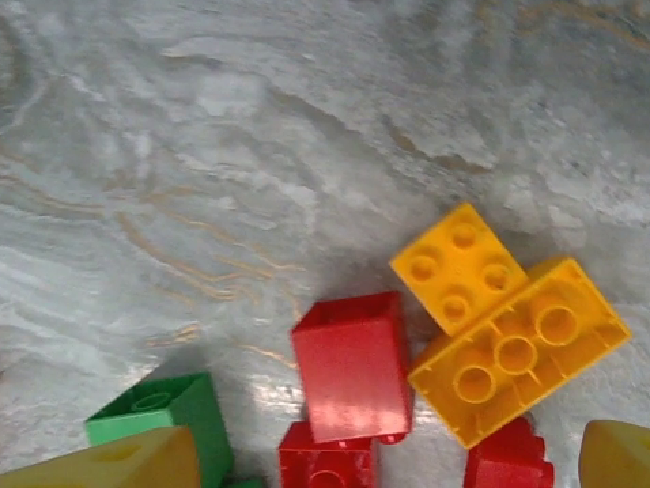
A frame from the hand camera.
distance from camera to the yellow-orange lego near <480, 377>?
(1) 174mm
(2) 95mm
(1) 174mm
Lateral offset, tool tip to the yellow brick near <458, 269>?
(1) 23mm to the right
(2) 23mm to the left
(1) 23mm to the right
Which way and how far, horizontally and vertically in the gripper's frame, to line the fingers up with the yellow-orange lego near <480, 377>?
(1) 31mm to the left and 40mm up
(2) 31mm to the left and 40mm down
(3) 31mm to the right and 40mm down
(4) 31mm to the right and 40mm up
(3) 31mm to the right and 40mm down
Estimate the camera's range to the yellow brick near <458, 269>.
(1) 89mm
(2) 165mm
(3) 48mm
(2) 165mm
